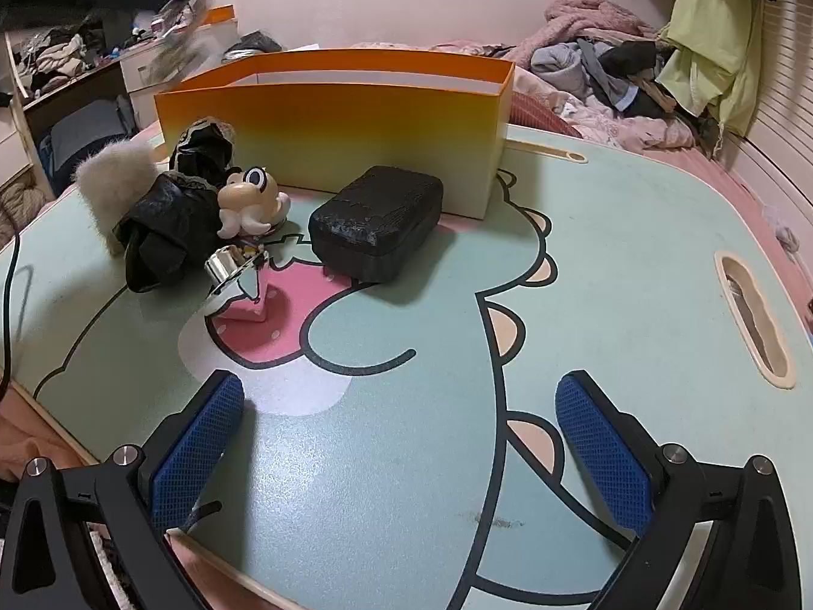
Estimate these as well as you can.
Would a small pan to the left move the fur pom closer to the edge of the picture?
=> no
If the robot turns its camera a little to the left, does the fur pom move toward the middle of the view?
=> yes
